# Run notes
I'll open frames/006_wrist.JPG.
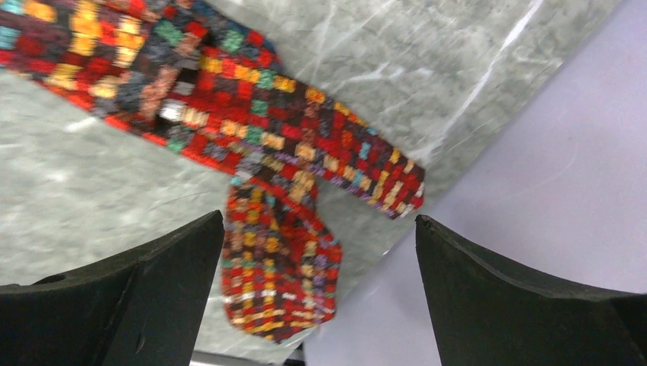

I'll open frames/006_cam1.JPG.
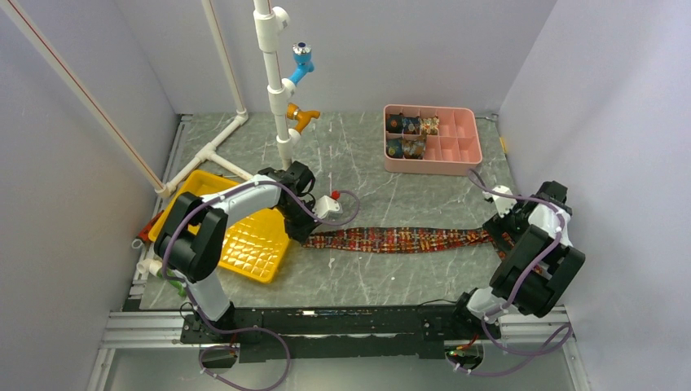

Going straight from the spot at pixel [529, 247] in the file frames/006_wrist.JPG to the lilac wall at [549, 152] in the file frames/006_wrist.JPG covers 5.5 cm.
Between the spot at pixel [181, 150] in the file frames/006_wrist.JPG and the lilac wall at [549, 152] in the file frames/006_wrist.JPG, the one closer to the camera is the spot at pixel [181, 150] in the file frames/006_wrist.JPG.
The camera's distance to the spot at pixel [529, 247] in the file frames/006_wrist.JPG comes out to 17.3 cm.
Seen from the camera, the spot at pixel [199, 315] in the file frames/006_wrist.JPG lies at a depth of 12.3 cm.
